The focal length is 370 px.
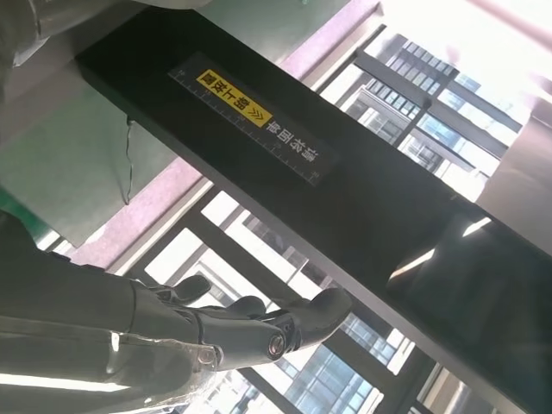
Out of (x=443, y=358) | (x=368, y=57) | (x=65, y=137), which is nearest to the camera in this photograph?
(x=443, y=358)

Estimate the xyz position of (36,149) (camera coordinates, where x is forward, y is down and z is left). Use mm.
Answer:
(440, -71, 297)

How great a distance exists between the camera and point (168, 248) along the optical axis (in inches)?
102.79

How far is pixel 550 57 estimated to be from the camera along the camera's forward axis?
9.944 feet

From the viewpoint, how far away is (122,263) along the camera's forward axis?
237.1cm

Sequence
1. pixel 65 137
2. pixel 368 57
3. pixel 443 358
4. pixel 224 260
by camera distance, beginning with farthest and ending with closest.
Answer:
1. pixel 368 57
2. pixel 224 260
3. pixel 65 137
4. pixel 443 358

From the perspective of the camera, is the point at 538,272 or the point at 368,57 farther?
the point at 368,57

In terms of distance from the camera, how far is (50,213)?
0.562 m

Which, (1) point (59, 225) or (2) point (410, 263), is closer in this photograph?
(2) point (410, 263)

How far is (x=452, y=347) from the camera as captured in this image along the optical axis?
0.320m

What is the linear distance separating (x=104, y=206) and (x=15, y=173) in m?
0.235

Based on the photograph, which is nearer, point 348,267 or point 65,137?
point 348,267

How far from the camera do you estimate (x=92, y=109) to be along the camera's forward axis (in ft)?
1.528

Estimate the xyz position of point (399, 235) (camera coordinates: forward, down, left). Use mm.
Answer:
(350, 27, -114)

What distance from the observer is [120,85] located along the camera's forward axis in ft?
1.242

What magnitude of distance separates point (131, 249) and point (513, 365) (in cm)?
240.4

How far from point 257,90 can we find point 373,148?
0.134m

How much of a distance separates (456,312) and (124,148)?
51.9 centimetres

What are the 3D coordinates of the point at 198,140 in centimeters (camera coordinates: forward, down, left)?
(36.4, -6.6, 7.7)

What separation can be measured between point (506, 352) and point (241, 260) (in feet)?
7.983

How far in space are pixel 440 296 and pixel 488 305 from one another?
0.143 ft

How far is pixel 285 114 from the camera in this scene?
1.272ft

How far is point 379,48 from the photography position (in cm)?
373.1
